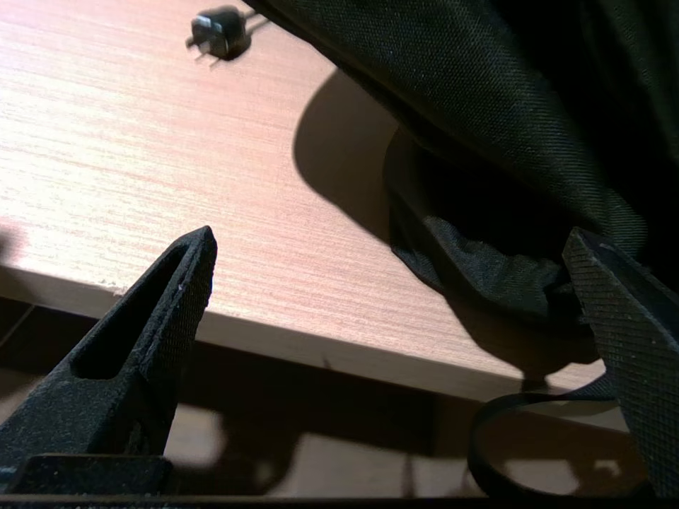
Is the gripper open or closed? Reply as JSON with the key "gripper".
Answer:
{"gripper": "open"}
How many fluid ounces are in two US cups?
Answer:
Two US cups hold 16 US fluid ounces.
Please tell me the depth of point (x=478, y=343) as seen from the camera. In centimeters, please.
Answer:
22.2 cm
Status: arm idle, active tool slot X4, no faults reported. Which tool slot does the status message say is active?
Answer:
Slot X4
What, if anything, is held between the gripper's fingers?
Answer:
Nothing
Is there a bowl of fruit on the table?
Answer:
No, there is no bowl of fruit on the table.
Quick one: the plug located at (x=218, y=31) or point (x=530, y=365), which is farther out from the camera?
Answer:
The plug located at (x=218, y=31)
